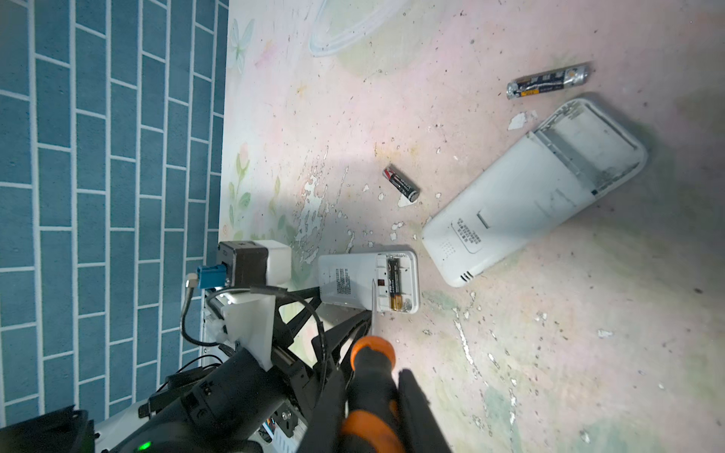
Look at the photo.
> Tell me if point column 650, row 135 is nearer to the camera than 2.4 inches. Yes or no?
no
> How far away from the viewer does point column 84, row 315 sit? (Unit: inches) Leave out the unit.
18.6
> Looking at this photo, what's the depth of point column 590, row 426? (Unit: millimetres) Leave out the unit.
157
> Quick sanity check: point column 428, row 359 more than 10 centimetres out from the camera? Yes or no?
yes
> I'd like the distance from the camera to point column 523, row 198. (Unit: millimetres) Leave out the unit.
166
